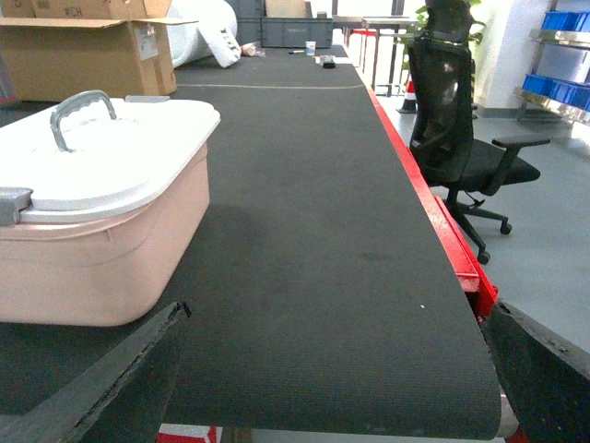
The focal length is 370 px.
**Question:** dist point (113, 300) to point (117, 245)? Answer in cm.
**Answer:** 6.5

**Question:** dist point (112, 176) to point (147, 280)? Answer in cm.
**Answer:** 11.0

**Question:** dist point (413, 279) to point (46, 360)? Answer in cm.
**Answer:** 40.0

